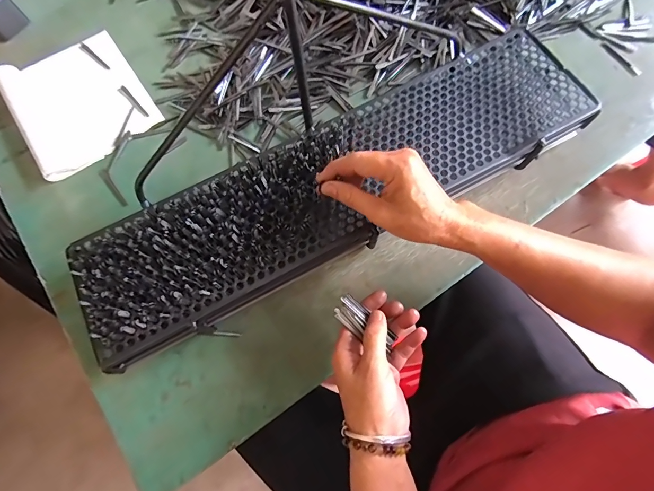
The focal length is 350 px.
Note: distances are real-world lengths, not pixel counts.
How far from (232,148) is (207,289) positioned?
0.220 metres

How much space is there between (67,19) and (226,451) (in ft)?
2.237

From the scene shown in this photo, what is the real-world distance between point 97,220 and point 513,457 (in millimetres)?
544

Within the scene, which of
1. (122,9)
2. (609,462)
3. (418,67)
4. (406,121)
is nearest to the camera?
(609,462)

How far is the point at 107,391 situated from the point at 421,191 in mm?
398

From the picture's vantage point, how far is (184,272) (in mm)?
349

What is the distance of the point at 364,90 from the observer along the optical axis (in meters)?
0.497

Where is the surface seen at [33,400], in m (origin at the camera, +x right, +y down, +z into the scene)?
(-0.878, 0.464, 1.039)

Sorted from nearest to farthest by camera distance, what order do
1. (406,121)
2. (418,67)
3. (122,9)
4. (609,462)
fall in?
(609,462)
(406,121)
(418,67)
(122,9)

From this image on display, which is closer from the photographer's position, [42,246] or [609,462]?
[609,462]

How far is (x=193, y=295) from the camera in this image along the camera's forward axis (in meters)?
0.347

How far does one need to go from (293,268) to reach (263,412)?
16.6 cm

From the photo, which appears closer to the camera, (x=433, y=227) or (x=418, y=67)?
(x=433, y=227)

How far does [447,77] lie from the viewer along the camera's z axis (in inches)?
16.80

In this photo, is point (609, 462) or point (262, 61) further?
point (262, 61)

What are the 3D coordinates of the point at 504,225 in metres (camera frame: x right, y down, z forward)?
(0.160, -0.018, 0.313)

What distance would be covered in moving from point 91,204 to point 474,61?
0.533 meters

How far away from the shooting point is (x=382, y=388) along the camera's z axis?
294 mm

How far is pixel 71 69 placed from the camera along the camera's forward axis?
517mm

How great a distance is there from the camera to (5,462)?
96.5 centimetres

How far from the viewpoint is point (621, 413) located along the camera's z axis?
0.275 metres

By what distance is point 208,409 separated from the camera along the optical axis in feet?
1.264

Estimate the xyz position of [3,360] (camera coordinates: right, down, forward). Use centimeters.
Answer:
(-97.5, 34.6, 104.8)
